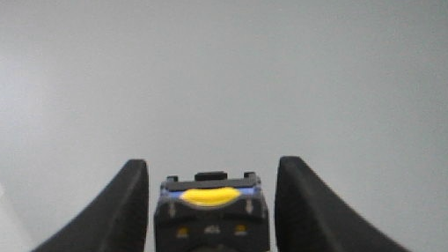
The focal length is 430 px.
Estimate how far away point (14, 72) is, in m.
2.054
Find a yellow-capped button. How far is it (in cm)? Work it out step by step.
Position in the image: (222, 195)
Edges: (181, 198), (239, 195)
Size in pixels = √((239 - 181)² + (198 - 195)²) = 58 px
Actual size ≈ 1.6 cm
Distance from the camera = focal length × actual size / size in pixels = 430 × 1.6 / 58 = 11.9 cm
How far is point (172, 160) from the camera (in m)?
1.501
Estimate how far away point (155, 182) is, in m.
1.431
